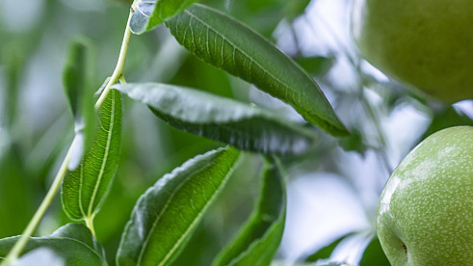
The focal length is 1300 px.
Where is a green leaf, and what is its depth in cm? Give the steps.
Location: (223, 119)
Endpoints: (117, 88), (311, 144)
Span in pixels = √((311 − 117)² + (144 − 88)²) = 202 px
Real span ≈ 3.1 cm
Depth = focal length × real span ÷ span in pixels = 1300 × 3.1 ÷ 202 = 20.0 cm
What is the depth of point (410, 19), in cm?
27.7
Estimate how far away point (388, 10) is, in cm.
27.8
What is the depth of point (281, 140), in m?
0.20
